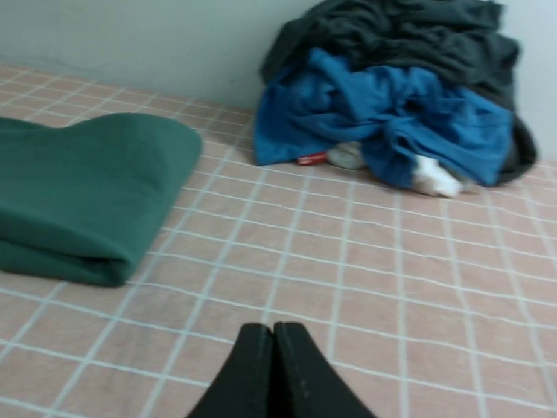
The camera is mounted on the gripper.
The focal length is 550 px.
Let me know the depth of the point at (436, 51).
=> 57.7 cm
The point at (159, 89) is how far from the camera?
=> 76.7 cm
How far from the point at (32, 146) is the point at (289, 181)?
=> 25.2 cm
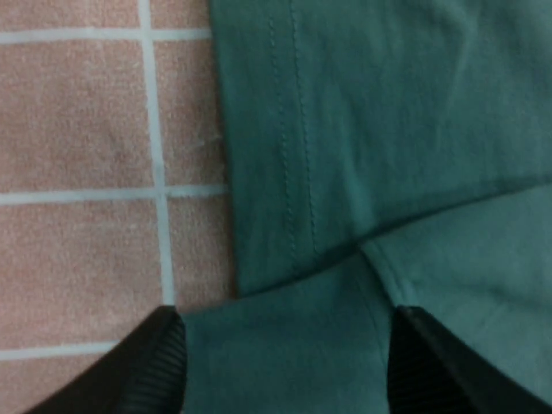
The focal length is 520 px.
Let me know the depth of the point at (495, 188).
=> 14.5 cm
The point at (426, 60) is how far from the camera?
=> 14.2 cm
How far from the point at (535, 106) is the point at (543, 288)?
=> 5.1 cm
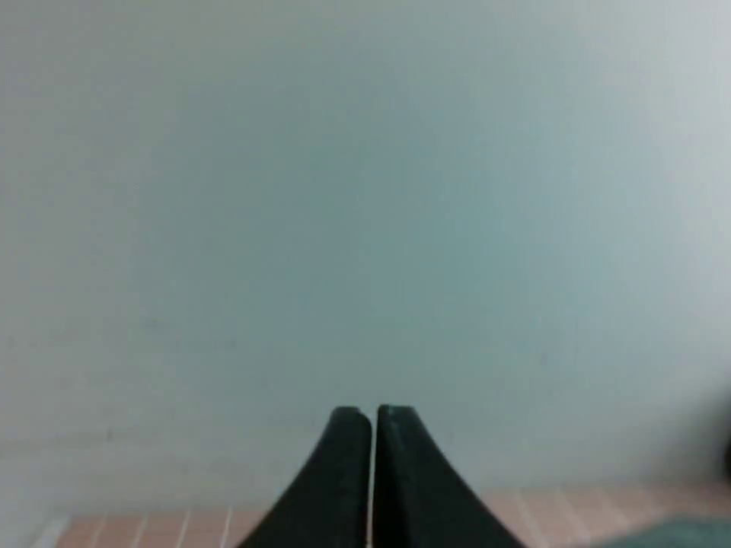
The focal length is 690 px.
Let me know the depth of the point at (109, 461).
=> 59.5 cm
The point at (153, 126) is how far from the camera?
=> 49.6 cm
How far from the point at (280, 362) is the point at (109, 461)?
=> 17.5 cm
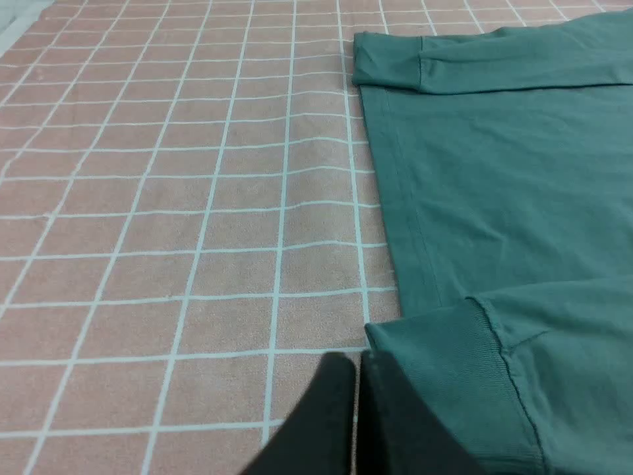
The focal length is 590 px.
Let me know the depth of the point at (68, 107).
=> 50.5 cm
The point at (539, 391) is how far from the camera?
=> 26.4 cm
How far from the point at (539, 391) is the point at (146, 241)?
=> 23.5 cm
